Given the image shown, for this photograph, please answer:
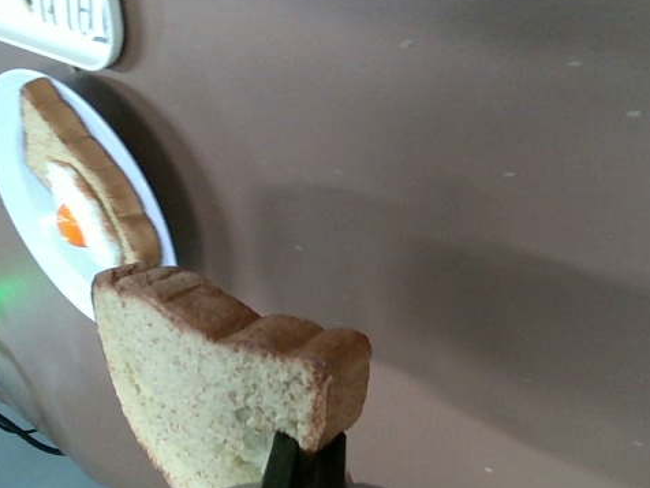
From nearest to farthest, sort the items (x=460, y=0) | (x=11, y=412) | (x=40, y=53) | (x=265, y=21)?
(x=460, y=0), (x=265, y=21), (x=40, y=53), (x=11, y=412)

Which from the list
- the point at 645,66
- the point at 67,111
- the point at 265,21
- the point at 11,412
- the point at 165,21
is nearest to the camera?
the point at 645,66

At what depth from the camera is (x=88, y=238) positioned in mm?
366

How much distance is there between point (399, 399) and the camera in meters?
0.34

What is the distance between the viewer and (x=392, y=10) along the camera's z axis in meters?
0.23

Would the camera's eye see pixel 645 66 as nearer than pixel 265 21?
Yes

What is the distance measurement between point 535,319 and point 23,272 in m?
0.58

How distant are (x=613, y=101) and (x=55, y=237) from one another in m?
0.44

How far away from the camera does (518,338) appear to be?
0.879ft

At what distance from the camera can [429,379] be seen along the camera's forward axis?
31.7cm

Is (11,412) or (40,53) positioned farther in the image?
(11,412)

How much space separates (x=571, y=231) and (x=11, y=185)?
443 millimetres

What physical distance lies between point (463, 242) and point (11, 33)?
367 millimetres

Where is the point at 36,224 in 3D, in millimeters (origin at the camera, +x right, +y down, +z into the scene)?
(-253, -16, 473)

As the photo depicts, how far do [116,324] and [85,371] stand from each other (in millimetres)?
504

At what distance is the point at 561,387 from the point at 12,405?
0.98m

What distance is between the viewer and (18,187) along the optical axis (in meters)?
0.46

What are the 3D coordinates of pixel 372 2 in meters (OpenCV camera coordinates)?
(0.021, -0.107, 0.238)

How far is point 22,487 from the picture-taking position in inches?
35.15

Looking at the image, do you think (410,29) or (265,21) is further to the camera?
(265,21)

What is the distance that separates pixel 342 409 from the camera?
0.488 ft

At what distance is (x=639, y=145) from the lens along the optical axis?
0.654 ft

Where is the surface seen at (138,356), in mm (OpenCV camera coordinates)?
(-72, 43, 204)
